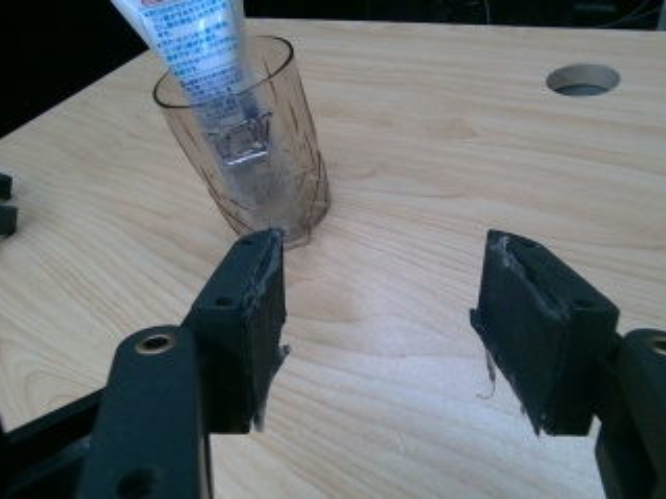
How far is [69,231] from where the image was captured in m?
0.35

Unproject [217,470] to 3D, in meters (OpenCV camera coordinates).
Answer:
(-0.049, 0.095, 0.194)

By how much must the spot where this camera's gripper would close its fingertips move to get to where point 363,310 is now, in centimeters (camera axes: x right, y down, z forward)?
(0.4, 2.3, 12.2)

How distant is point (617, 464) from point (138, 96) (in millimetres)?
556

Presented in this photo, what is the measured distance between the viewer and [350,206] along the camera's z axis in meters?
0.29

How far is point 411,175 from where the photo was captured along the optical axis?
11.83 inches

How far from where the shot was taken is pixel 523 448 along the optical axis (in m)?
0.17

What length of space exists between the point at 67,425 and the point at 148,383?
0.66 inches

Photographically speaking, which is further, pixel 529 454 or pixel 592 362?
pixel 529 454

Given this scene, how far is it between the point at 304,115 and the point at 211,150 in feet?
0.18

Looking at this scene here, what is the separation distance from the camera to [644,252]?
21.7cm

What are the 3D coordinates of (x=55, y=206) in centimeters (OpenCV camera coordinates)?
(-23.5, -3.6, 38.7)

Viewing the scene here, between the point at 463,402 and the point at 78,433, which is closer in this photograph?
the point at 78,433

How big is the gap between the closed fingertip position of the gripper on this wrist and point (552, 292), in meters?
0.04

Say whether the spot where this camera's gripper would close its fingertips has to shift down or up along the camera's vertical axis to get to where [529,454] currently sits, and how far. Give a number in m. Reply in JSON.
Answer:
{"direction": "down", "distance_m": 0.070}

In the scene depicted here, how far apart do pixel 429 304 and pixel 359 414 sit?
2.58 inches

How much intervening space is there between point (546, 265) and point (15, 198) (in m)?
0.47

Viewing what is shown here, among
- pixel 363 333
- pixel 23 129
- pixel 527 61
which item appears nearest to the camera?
pixel 363 333

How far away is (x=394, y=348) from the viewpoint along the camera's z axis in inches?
8.44

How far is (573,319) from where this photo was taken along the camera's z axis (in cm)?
7.1

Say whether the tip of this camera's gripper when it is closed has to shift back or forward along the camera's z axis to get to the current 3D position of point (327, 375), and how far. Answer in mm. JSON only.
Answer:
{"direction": "forward", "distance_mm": 101}

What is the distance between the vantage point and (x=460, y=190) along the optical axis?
0.28 meters

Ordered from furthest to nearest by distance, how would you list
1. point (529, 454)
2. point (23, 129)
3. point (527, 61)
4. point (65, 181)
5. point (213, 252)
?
point (23, 129) > point (65, 181) > point (527, 61) > point (213, 252) > point (529, 454)

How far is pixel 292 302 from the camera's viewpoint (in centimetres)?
24.9

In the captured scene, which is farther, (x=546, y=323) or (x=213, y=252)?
(x=213, y=252)

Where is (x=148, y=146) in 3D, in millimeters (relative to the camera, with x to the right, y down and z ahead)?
(-170, -95, 422)

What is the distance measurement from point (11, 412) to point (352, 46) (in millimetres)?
422
